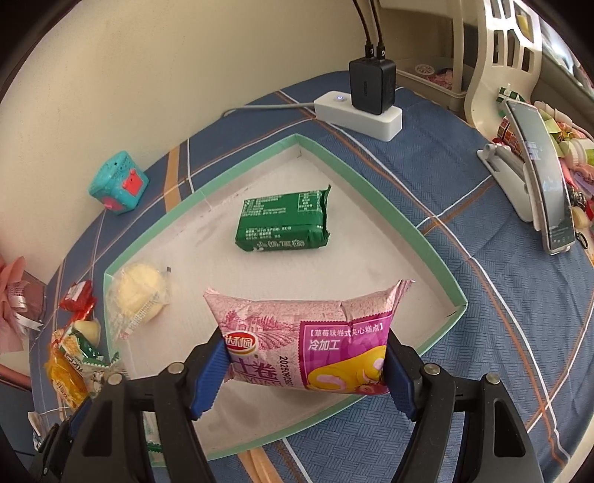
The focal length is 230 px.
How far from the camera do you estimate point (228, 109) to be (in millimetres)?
351

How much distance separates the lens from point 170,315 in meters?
0.19

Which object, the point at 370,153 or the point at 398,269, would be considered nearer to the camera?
the point at 398,269

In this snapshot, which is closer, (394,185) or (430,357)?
(430,357)

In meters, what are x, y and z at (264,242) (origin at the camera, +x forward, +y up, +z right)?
(0.181, 0.015, -0.029)

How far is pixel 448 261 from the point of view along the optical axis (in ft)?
0.51

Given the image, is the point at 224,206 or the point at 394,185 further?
the point at 224,206

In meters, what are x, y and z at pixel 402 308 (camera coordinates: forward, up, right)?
(0.152, -0.034, 0.074)

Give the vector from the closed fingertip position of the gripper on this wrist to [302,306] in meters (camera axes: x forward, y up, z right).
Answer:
(-0.032, 0.017, -0.001)

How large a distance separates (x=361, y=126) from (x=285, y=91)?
0.22 meters

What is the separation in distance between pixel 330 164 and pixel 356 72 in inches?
4.60

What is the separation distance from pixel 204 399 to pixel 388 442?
5.11 inches

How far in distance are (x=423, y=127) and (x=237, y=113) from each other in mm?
320

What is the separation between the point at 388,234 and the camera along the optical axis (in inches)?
6.90

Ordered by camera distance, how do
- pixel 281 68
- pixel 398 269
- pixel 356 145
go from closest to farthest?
1. pixel 398 269
2. pixel 356 145
3. pixel 281 68

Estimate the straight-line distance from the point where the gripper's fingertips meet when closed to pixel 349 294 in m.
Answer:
0.05

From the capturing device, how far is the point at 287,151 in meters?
0.23

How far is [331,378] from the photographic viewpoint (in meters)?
0.09

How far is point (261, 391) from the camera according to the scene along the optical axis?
148 millimetres

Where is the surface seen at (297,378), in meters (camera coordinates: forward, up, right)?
(0.090, -0.051, -0.001)

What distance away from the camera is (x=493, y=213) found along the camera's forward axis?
164 mm

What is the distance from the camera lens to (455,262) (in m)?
0.15

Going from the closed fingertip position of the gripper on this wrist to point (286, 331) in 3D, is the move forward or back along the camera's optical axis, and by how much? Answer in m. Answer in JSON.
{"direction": "back", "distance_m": 0.038}

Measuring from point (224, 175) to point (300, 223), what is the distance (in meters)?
0.12

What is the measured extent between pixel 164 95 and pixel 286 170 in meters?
0.30

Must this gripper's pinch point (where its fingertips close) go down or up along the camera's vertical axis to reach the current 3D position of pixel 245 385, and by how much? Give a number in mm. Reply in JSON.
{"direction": "down", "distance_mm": 58}

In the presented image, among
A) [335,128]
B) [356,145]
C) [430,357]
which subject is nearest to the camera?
[430,357]
